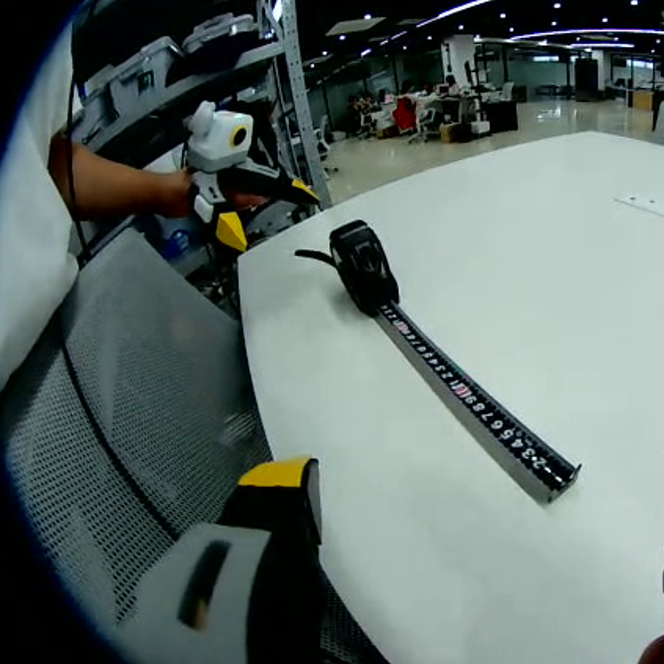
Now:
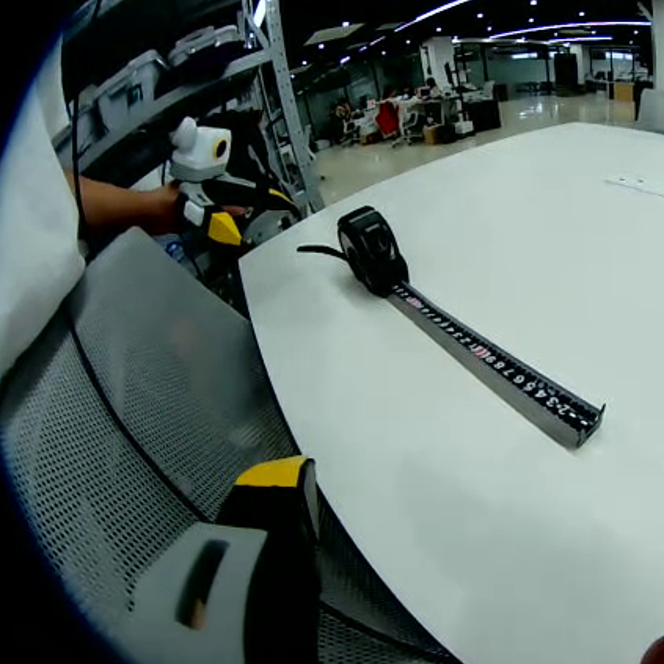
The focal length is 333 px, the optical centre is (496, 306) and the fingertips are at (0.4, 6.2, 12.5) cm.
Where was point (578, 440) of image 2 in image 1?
[550, 497]
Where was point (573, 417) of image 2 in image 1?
[547, 472]
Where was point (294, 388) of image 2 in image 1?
[276, 405]
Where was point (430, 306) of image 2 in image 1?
[417, 333]
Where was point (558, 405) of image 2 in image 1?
[533, 458]
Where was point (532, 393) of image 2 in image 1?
[509, 442]
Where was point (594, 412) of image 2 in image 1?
[569, 469]
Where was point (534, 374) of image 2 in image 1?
[513, 421]
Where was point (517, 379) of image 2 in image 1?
[495, 424]
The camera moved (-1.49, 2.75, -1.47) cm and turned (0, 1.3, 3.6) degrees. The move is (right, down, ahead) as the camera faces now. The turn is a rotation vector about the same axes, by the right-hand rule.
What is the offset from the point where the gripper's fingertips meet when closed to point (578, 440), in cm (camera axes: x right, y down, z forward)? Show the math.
Same point in image 1: (550, 497)
Lens distortion: too large to triangulate
Estimated depth ≈ 18.6 cm
Right of the camera ≈ 5.0 cm
Down from the camera ≈ 8.1 cm
From the fingertips = (right, down, depth) - fingertips = (5.0, 8.1, 18.6) - (0.4, 6.2, 12.5) = (4.6, 1.9, 6.1) cm
Between the fingers? no
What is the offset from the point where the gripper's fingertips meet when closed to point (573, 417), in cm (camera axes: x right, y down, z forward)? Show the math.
Same point in image 1: (547, 472)
Lens distortion: too large to triangulate
Estimated depth ≈ 19.2 cm
Right of the camera ≈ 4.7 cm
Down from the camera ≈ 6.8 cm
From the fingertips = (right, down, depth) - fingertips = (4.7, 6.8, 19.2) - (0.4, 6.2, 12.5) = (4.3, 0.6, 6.7) cm
Between the fingers? no
